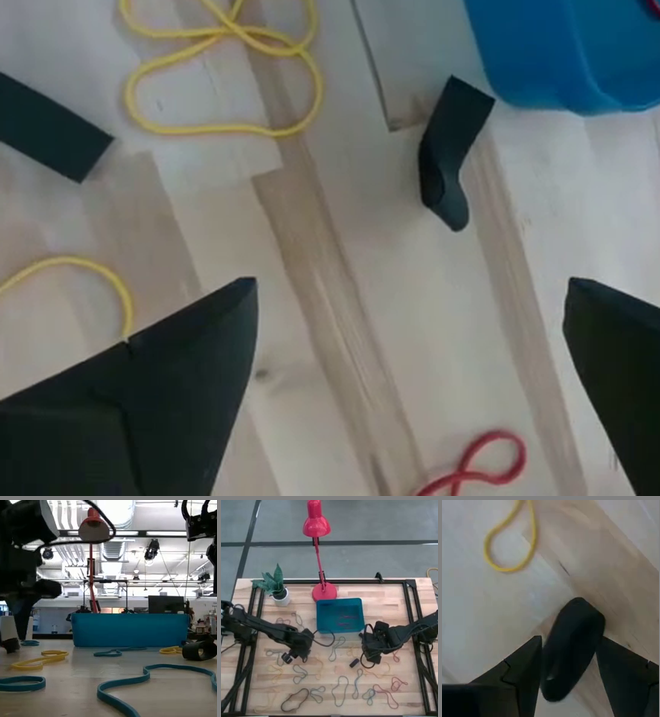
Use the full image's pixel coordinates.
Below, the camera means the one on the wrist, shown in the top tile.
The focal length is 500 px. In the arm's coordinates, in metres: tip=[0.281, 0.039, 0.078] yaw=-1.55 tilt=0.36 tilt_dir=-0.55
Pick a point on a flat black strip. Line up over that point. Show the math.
Flat black strip: at (3, 107)
Where the gripper would land: (356, 254)
Gap right in the picture ≈ -0.116 m
Gap up in the picture ≈ 0.051 m
Picture right, in the arm's axes = (cos(yaw), sin(yaw)) = (cos(-1.55), sin(-1.55)) = (0.021, -1.000)
Picture up, in the arm's axes = (-sin(yaw), cos(yaw)) = (1.000, 0.021)
Move = gap right × picture right + gap up × picture up = -0.116 × (0.021, -1.000) + 0.051 × (1.000, 0.021) = (0.049, 0.117) m
New position = tip + move = (0.281, 0.039) + (0.049, 0.117) = (0.330, 0.156) m
Distance to move = √(0.049² + 0.117²) = 0.127 m
Already lined up (within 0.02 m)? 0.127 ≥ 0.02, so no
